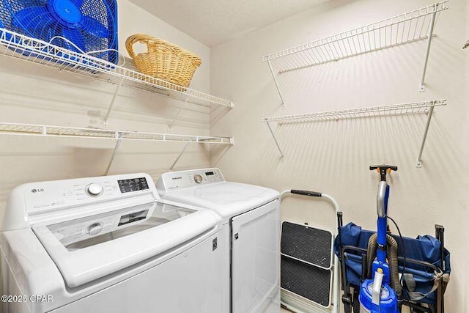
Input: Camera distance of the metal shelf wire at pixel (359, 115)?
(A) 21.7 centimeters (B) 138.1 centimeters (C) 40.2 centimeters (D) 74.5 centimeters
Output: (B)
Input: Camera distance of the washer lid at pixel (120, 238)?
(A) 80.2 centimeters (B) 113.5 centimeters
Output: (A)
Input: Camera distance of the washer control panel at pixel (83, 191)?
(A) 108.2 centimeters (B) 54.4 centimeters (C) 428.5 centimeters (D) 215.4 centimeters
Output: (A)
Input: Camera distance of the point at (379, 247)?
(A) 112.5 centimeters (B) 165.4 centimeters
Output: (A)
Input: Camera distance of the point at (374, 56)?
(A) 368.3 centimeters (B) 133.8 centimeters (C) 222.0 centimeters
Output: (B)
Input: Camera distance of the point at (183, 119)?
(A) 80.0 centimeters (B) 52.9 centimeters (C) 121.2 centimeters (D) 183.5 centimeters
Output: (D)
